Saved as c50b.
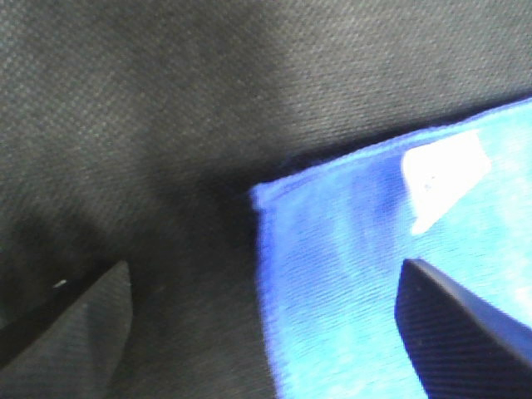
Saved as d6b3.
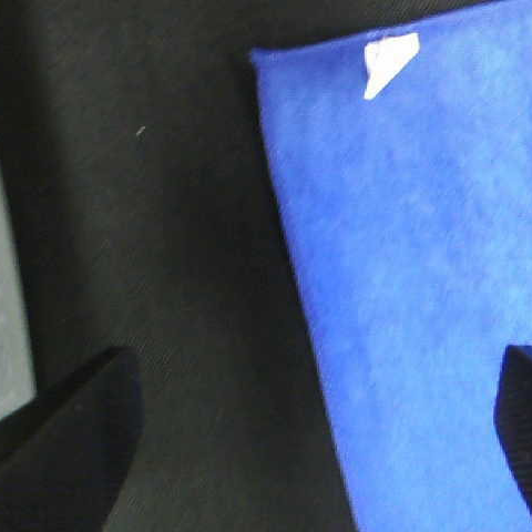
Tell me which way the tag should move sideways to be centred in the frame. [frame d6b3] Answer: left
